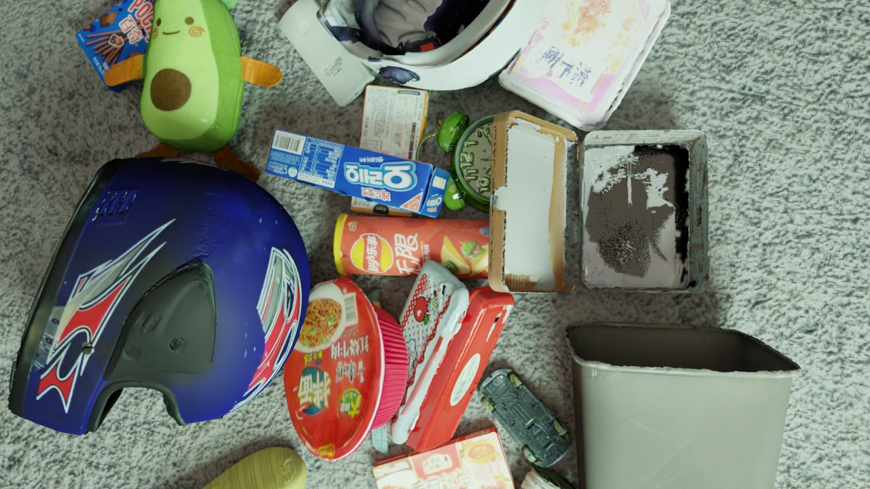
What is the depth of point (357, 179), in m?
0.674
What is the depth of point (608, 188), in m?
0.599
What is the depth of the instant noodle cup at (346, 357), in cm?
68.6
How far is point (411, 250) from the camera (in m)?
0.677
